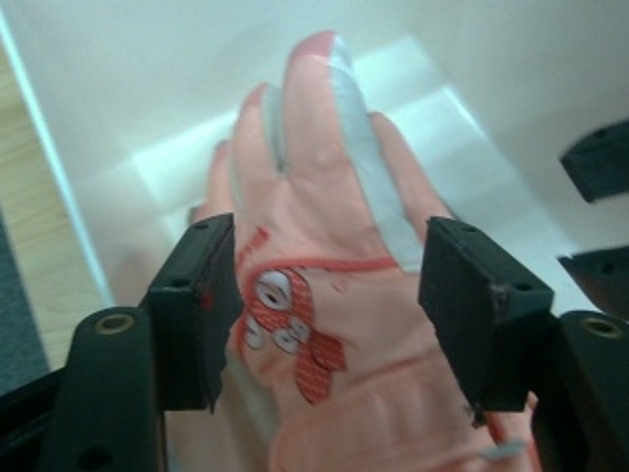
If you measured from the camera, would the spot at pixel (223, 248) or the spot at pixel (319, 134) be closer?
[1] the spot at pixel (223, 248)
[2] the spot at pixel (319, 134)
1
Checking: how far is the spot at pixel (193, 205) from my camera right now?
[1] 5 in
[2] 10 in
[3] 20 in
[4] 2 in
2
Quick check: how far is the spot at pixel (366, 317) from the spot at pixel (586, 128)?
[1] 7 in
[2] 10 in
1
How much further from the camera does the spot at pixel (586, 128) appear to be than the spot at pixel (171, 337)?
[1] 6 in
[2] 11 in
1
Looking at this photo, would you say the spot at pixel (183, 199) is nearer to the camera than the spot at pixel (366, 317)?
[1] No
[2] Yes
1
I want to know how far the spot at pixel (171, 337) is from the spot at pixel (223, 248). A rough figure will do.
1 in
